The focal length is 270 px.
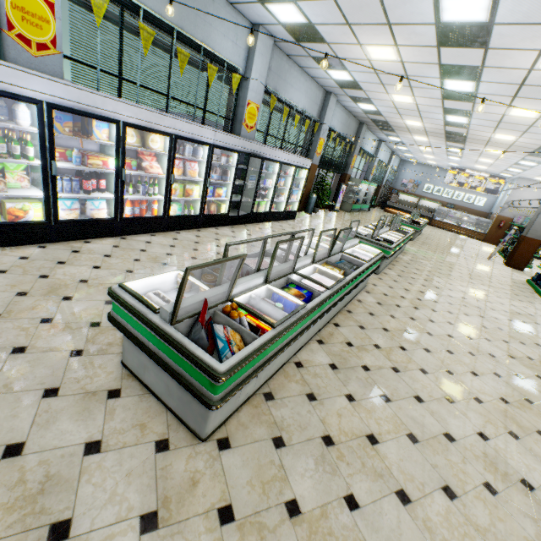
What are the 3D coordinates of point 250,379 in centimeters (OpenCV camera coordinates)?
(-15, 82, 204)

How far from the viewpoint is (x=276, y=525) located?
1.68 m

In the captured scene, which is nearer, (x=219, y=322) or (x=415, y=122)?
(x=219, y=322)

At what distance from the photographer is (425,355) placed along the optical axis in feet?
12.9

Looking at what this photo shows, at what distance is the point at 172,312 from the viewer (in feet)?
6.31

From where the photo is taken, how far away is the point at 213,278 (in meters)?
2.79

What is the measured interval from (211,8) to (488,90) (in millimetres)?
7296

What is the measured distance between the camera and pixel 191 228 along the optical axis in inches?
259

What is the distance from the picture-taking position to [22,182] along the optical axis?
400 cm

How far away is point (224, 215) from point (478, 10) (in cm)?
617

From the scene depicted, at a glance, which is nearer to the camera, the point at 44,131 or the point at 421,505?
the point at 421,505

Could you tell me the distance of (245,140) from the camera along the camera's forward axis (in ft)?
22.5

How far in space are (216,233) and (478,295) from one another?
7.22 metres

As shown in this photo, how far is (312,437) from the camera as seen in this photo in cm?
229

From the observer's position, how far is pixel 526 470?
99.0 inches

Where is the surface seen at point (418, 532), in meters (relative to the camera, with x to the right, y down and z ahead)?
(1.01, 1.78, 1.83)

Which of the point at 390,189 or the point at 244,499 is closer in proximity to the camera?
the point at 244,499

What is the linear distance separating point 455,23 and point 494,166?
17872 mm

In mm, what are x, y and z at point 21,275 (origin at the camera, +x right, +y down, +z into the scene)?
(-3072, 68, 3338)

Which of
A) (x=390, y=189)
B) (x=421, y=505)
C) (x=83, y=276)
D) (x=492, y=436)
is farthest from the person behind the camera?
(x=390, y=189)

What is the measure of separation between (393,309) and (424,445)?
2.92 meters

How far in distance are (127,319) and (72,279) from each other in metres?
2.01

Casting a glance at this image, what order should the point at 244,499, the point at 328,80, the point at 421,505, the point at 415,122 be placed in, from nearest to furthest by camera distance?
1. the point at 244,499
2. the point at 421,505
3. the point at 328,80
4. the point at 415,122
